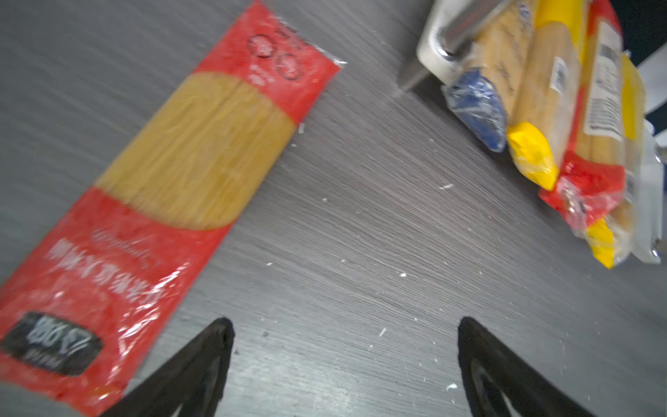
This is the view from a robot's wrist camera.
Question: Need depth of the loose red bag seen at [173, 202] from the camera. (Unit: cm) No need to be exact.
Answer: roughly 15 cm

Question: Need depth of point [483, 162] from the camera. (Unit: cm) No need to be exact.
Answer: roughly 32 cm

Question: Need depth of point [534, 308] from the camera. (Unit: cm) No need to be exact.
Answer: roughly 33 cm

